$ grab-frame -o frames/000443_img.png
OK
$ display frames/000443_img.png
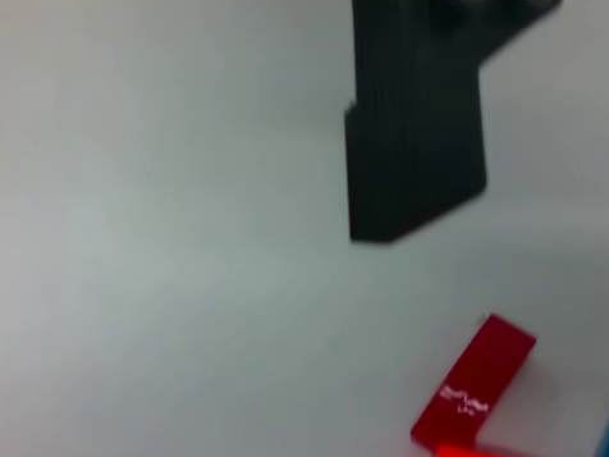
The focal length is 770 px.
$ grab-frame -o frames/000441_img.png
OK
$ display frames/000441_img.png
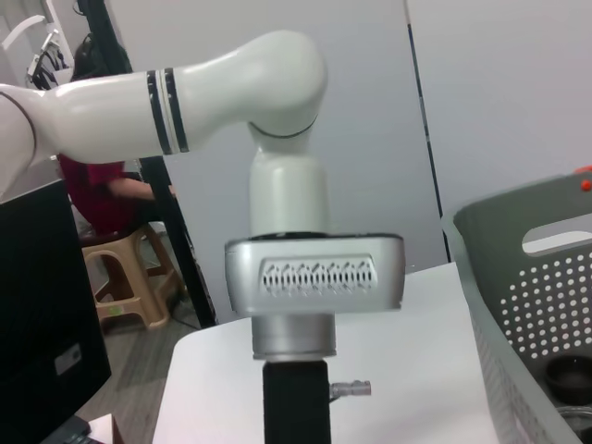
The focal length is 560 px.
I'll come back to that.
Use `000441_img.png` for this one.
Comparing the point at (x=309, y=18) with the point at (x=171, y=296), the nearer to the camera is the point at (x=309, y=18).
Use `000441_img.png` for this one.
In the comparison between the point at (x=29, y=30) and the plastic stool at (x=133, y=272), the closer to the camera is the plastic stool at (x=133, y=272).
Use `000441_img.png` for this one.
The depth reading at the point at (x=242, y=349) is 27.7 inches.
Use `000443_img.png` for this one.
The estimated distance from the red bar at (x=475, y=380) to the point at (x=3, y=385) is 5.5 inches.
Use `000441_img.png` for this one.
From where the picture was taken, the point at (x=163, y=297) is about 97.9 inches away.
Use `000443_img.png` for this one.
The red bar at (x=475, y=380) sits 8.9 inches from the camera.
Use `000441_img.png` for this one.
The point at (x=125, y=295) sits 100.6 inches from the camera.
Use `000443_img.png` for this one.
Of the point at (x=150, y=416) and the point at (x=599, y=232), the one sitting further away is the point at (x=599, y=232).
